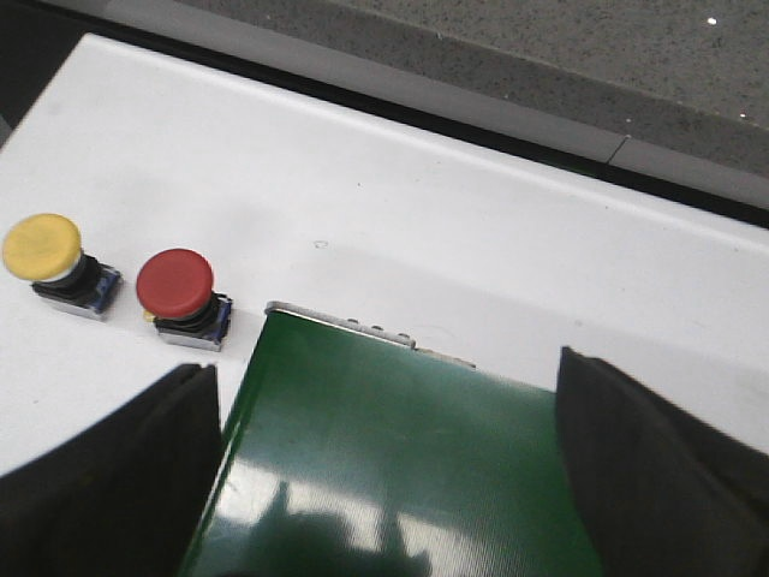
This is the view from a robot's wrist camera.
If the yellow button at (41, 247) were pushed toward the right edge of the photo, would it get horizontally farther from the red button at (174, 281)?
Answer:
no
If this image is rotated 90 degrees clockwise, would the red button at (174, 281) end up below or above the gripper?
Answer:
above
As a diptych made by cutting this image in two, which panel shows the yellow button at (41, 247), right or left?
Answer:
left
